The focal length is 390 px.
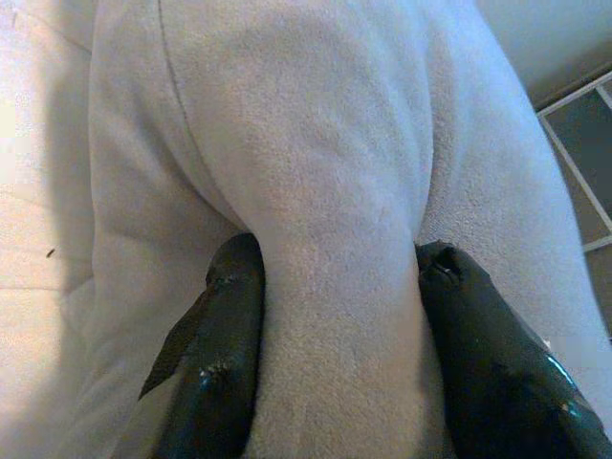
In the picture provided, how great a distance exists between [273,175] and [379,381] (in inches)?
1.64

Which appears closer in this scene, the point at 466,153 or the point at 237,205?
the point at 237,205

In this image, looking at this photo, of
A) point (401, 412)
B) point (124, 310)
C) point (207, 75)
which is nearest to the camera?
point (401, 412)

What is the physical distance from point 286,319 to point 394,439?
2.5cm

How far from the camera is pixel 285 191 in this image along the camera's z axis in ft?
0.248

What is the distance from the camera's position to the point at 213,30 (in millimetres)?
86

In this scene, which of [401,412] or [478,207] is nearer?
[401,412]

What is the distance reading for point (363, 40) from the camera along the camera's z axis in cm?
9.0

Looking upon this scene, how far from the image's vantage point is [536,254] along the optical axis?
113 millimetres

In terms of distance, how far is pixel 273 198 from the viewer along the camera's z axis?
0.076m

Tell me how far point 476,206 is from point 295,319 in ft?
0.231

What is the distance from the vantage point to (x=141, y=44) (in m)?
0.093

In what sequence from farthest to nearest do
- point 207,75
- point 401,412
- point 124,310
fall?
1. point 124,310
2. point 207,75
3. point 401,412

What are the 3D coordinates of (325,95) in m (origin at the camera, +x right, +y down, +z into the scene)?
(0.004, -0.028, 0.082)

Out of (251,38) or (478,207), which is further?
(478,207)

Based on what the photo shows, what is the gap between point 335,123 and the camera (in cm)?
8.1

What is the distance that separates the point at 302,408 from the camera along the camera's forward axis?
0.063 meters

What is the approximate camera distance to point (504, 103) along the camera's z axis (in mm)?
127

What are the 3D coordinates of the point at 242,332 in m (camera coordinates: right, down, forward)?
(-0.011, 0.017, 0.064)

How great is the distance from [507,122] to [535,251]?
0.139 ft

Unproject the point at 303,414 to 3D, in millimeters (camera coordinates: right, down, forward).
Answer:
(-1, 29, 62)

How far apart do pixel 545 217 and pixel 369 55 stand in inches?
2.87

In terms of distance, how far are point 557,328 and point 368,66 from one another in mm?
86
